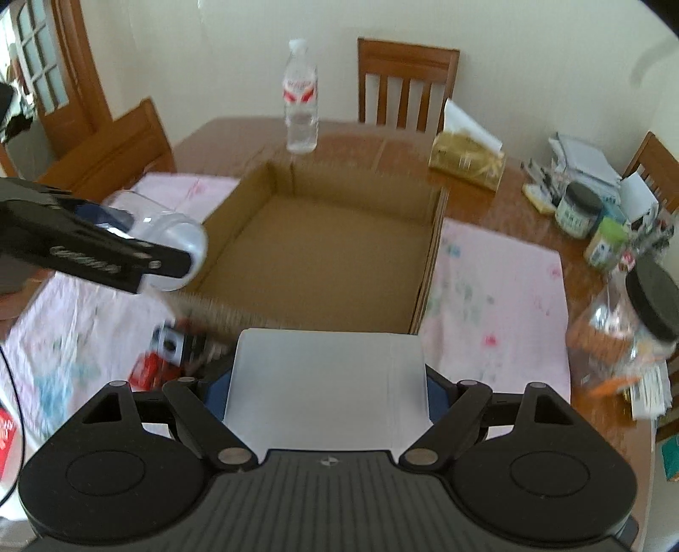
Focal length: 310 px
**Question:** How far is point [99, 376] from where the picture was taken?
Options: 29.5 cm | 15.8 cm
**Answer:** 29.5 cm

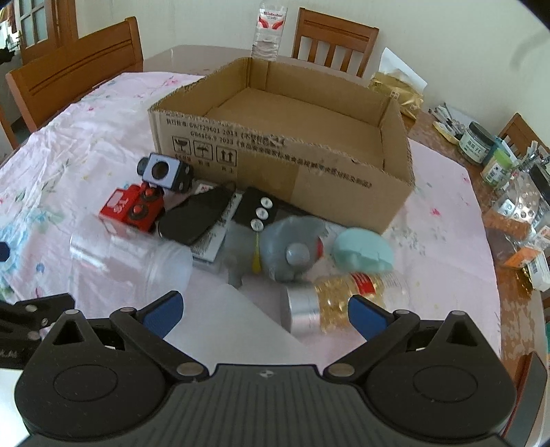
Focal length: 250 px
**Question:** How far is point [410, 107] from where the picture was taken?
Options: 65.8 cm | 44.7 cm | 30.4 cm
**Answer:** 44.7 cm

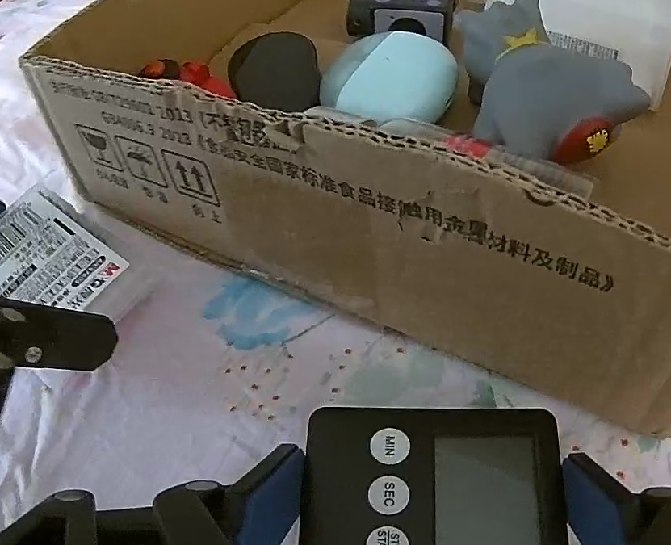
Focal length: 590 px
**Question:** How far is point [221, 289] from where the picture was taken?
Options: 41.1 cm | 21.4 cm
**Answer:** 21.4 cm

